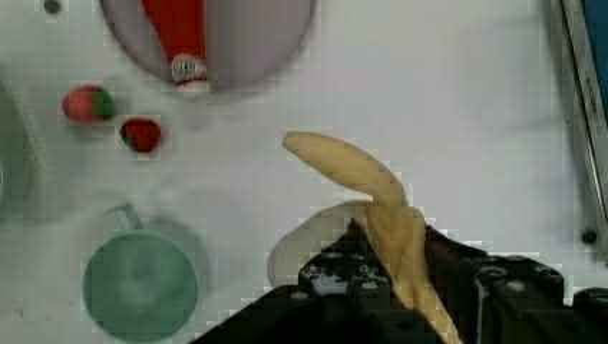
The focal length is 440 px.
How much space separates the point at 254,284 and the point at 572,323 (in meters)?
0.451

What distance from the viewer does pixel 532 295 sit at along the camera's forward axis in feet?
0.358

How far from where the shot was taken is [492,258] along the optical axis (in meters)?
0.136

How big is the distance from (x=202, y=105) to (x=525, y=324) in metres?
0.469

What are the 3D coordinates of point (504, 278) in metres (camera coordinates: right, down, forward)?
(0.053, 0.030, 0.122)

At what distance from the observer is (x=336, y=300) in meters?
0.114

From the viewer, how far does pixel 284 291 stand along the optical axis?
0.353 feet

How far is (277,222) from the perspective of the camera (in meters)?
0.513

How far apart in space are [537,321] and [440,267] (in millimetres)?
53

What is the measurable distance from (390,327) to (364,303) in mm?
17

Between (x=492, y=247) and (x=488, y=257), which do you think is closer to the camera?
(x=488, y=257)

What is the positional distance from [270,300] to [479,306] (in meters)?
0.062

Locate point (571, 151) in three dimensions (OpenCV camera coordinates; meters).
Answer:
(0.292, -0.019, 0.498)

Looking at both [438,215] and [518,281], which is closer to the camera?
[518,281]

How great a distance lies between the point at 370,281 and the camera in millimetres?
116

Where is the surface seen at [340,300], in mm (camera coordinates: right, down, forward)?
(7, 33, 109)

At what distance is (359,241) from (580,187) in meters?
0.454

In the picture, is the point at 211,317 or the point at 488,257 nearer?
the point at 488,257

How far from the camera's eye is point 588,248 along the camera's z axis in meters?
0.504

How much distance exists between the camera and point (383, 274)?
12.3 centimetres

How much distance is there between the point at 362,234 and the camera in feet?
0.506
